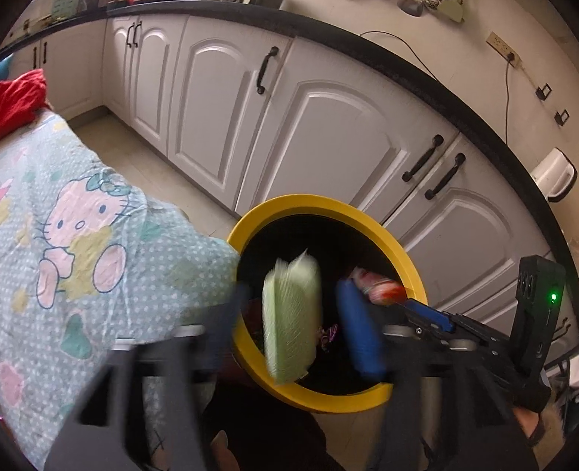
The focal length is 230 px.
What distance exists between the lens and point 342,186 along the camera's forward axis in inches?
20.87

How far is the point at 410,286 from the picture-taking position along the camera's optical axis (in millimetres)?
292

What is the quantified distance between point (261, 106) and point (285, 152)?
0.441 ft

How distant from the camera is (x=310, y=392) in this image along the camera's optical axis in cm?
16.3

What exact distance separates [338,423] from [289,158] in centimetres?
81.2

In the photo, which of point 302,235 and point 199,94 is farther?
point 199,94

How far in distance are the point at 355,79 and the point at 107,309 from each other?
0.507 metres

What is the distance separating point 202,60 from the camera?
493 millimetres

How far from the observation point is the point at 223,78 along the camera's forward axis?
0.504 m

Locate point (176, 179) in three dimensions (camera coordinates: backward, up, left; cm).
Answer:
(-90.1, 24.2, 49.3)

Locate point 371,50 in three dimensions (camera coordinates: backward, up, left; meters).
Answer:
(-0.302, 0.339, -0.151)

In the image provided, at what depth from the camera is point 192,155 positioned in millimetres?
749

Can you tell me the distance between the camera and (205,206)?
0.881 metres

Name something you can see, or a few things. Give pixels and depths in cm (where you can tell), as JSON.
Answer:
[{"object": "Hello Kitty sheet", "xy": [67, 226]}, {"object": "yellow-rimmed trash bin", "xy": [328, 205], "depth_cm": 32.4}, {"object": "red snack wrapper", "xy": [377, 288]}, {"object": "green mesh sponge", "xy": [291, 316]}]

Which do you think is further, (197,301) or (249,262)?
(249,262)

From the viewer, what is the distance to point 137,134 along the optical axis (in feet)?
3.169

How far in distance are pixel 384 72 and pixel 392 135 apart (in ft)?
0.430

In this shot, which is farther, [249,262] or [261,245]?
[261,245]
